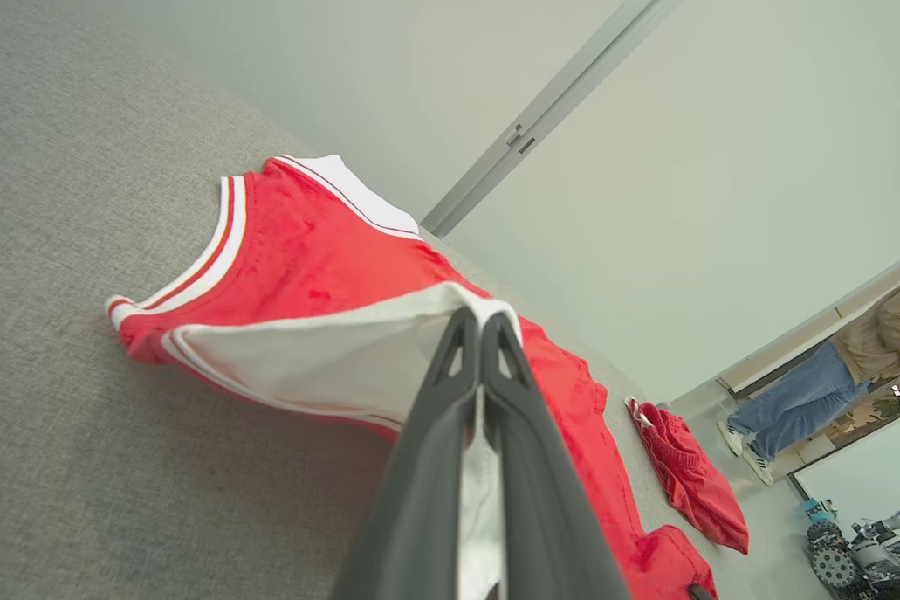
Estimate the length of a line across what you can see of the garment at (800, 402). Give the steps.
Real size ≈ 69.5 cm
Edge pixels: (753, 439), (847, 367)
Apparent size = sqrt((847 - 753)^2 + (439 - 367)^2) = 118 px
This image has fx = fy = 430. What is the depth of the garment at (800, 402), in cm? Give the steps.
Distance from the camera = focal length * real size / apparent size = 430 * 69.5 / 118 = 253.3 cm
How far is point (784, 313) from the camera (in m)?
1.10
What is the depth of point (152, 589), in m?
0.14
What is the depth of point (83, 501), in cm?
13.7
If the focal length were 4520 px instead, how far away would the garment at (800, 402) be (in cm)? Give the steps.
Distance from the camera = focal length * real size / apparent size = 4520 * 69.5 / 118 = 2662.2 cm
